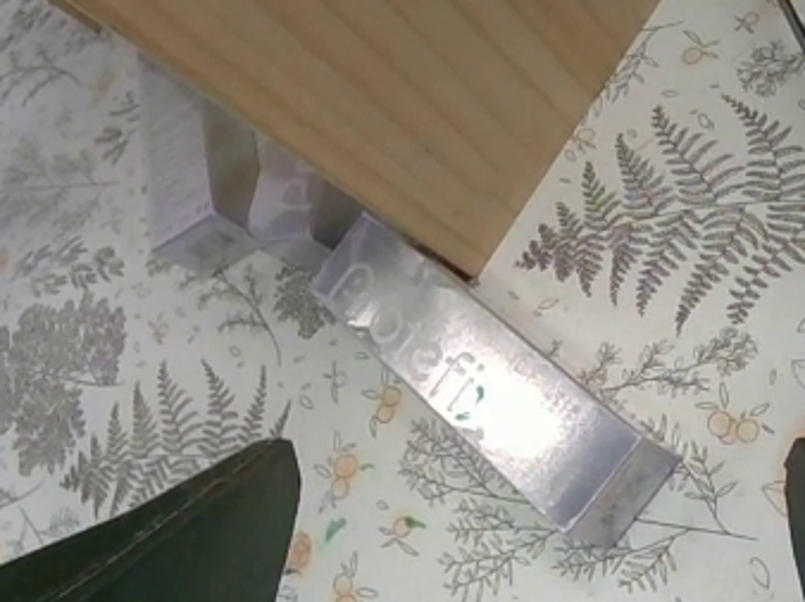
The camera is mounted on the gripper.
1. Where should a text box go to avoid covering the silver toothpaste box at x=579, y=462, right or left?
left
2. In a 1x2 grid whose cells are indexed by increasing x, which cell contains the silver toothpaste box at x=579, y=462, column 1 or column 0?
column 1
